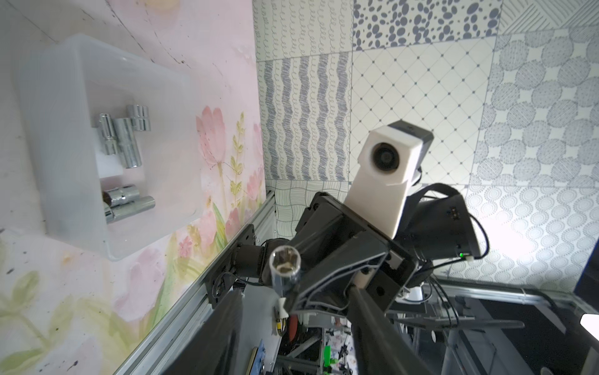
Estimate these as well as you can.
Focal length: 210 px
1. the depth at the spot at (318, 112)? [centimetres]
65.1 cm
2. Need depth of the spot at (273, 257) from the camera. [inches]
4.6 in
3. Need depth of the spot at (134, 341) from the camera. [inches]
9.8 in
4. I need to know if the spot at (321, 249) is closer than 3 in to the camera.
no
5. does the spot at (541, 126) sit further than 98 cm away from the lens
no
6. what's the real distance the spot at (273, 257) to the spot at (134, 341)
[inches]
10.3 in
